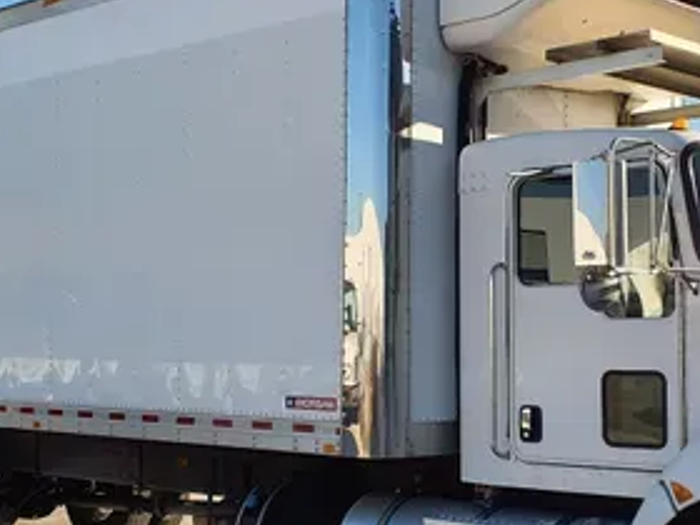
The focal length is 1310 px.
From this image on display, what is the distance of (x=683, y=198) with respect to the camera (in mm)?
5468

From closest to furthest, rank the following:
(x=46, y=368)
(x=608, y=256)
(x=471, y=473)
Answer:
(x=608, y=256) < (x=471, y=473) < (x=46, y=368)

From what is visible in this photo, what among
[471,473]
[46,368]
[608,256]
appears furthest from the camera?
[46,368]

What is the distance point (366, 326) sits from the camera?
6346mm

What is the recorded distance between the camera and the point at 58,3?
27.5 ft

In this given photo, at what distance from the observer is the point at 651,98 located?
707 centimetres

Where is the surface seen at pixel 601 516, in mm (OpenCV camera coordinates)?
(1157, 1168, 5949)

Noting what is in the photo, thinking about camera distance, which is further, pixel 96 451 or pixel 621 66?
pixel 96 451

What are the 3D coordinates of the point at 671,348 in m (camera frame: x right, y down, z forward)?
(1.37, 0.37, 5.51)

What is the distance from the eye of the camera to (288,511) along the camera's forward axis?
7.13 m

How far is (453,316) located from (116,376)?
7.54ft

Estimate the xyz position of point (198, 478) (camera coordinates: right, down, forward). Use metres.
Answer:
(-0.90, 1.29, 7.85)

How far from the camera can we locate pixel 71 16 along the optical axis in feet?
27.2

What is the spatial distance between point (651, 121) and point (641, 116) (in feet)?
0.25

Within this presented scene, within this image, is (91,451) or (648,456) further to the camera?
(91,451)

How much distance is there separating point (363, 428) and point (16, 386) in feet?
10.2

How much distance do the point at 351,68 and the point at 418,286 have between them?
3.67 ft

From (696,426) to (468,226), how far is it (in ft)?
5.21

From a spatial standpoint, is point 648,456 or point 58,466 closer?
point 648,456

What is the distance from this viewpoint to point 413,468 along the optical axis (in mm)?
6886

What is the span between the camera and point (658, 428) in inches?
219

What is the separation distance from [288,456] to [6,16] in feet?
11.9

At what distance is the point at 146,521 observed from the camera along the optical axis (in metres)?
11.8
